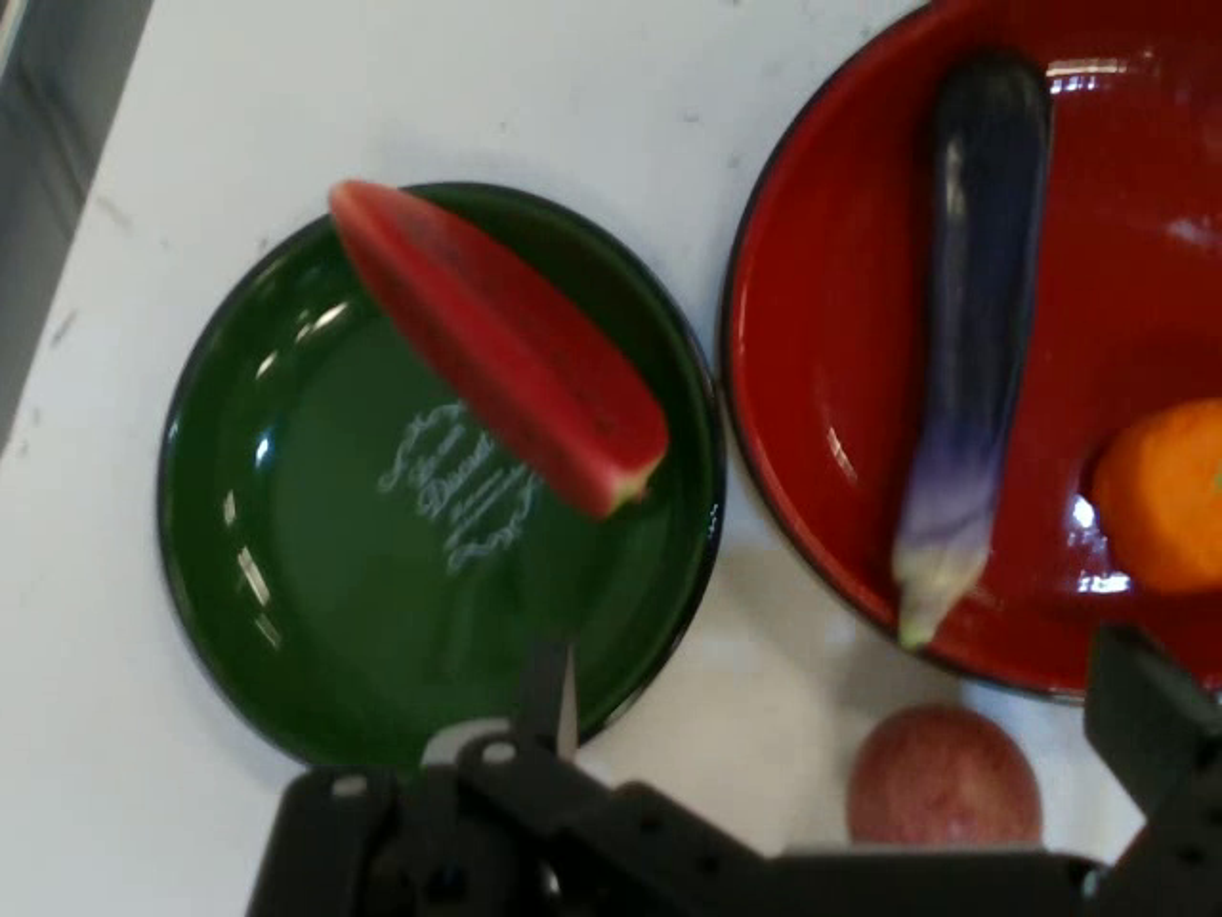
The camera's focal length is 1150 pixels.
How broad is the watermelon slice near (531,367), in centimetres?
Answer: about 5.2 centimetres
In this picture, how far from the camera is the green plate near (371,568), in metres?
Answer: about 0.461 metres
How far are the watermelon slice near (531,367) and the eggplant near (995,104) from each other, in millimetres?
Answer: about 177 millimetres
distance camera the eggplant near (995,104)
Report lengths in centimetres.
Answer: about 38.7 centimetres
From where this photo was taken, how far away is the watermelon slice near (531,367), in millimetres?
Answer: about 375 millimetres
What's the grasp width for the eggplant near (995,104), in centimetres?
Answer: about 3.0 centimetres
